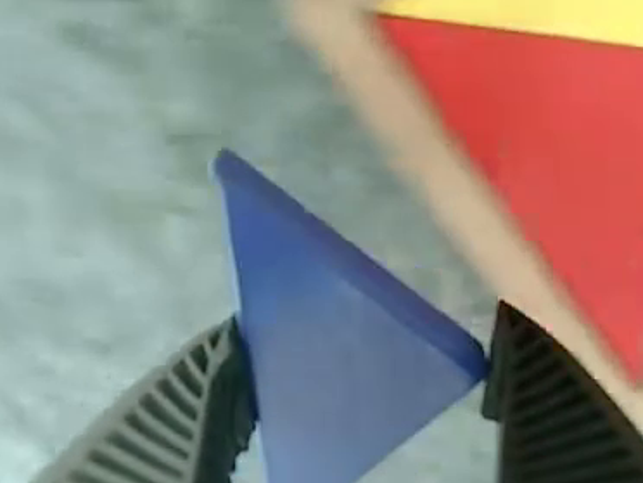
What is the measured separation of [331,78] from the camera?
0.471ft

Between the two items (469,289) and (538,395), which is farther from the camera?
(469,289)

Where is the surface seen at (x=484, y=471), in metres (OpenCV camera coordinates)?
(0.039, 0.055, 0.189)

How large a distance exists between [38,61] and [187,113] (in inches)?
1.09

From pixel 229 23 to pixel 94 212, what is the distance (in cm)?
4.7

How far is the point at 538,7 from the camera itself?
0.126 meters

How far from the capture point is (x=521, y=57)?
0.428 feet

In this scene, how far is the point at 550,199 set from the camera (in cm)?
14.4

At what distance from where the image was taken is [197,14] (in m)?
0.139

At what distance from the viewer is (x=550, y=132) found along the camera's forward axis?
0.137 meters

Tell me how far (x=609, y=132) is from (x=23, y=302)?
121mm

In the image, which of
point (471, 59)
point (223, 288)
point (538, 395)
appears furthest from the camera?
point (223, 288)

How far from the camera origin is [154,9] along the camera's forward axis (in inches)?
5.45

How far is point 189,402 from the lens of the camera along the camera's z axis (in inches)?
4.03

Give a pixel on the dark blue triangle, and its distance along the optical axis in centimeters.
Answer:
(334,364), 11.5 centimeters

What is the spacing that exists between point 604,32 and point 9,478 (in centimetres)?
16.4

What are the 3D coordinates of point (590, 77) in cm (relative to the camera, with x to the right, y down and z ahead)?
(4.5, -2.8, 13.1)

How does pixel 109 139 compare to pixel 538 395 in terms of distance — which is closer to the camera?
pixel 538 395
